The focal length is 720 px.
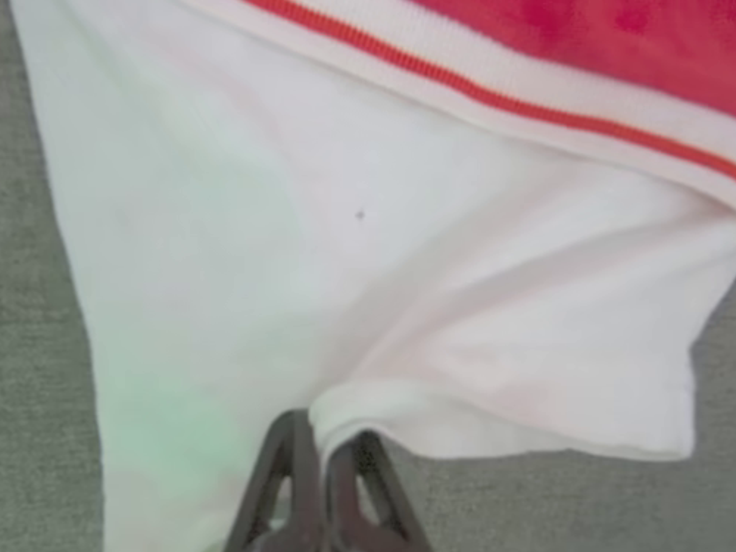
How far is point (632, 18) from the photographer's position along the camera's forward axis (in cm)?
15.2

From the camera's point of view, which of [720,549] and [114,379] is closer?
[114,379]

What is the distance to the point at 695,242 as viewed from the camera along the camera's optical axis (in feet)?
0.517

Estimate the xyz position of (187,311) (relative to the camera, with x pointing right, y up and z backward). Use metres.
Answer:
(-0.033, -0.006, -0.130)

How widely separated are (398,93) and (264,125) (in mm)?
27

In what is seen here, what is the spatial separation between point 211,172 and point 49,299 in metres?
0.041

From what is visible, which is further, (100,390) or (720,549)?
(720,549)

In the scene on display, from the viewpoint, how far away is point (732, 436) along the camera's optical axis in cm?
18.6

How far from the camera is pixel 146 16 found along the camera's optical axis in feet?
0.404

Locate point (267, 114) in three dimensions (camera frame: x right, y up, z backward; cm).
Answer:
(-1.8, 2.9, -13.0)

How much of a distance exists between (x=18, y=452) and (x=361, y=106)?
9.4cm

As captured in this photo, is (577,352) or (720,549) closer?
(577,352)

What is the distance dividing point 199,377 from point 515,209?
0.225 ft

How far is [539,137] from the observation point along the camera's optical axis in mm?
145

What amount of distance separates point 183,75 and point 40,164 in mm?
32

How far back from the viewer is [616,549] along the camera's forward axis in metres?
0.180

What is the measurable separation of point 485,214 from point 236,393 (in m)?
0.058

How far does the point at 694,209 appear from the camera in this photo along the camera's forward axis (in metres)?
0.159

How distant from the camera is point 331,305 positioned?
131 millimetres

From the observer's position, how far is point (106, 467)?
14.0cm

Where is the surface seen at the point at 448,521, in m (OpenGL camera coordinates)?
(0.018, -0.056, -0.165)
